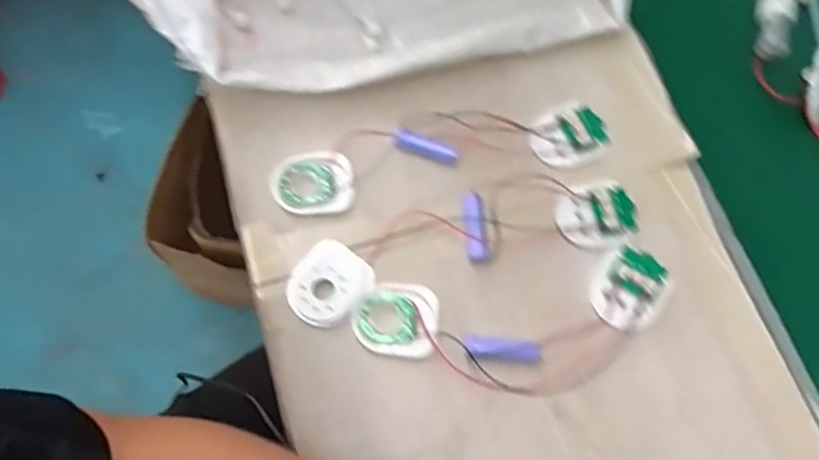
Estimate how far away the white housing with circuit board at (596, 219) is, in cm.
44.1
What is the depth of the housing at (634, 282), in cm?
41.6
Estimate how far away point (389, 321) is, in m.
0.404
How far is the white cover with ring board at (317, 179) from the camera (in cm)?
44.2
